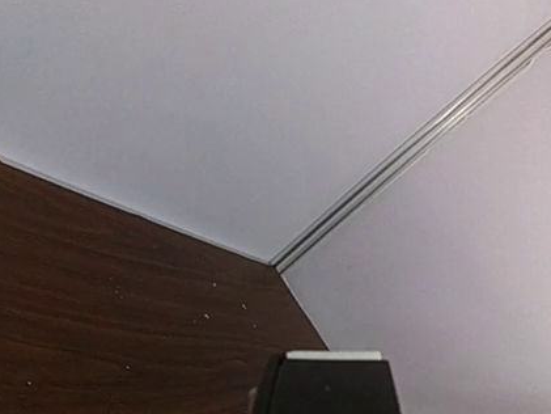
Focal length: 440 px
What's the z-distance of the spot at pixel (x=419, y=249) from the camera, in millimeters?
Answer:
Close to 814 millimeters.
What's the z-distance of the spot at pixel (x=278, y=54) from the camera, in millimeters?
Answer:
Close to 558 millimeters.
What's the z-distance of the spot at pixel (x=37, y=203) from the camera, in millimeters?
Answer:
Close to 419 millimeters.
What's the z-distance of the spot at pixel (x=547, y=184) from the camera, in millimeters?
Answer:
Close to 729 millimeters.
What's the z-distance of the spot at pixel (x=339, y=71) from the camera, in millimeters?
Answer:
Close to 637 millimeters.
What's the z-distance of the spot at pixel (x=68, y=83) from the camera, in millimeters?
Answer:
Close to 430 millimeters.
